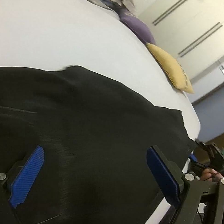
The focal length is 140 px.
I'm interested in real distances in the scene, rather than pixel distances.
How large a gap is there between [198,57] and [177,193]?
12.004 ft

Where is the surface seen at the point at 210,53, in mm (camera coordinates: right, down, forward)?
(2366, -1333, 2603)

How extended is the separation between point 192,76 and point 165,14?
5.558ft

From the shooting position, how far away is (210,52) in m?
2.601

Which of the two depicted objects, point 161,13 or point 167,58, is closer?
point 167,58

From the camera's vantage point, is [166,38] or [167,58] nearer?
[167,58]

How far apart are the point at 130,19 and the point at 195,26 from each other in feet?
8.996

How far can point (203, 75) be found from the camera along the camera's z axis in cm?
281.7

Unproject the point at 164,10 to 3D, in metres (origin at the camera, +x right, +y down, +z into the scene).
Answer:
(1.411, -2.508, 2.775)

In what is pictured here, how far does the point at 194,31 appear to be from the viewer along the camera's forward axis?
8.770ft

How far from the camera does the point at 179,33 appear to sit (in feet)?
9.458

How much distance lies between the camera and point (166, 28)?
117.80 inches

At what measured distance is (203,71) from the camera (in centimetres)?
280.8

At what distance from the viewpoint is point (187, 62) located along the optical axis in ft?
9.733

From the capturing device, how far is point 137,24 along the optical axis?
1.106m

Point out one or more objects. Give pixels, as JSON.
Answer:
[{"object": "white bed", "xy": [18, 28]}]

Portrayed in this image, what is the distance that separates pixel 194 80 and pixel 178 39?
1045 mm
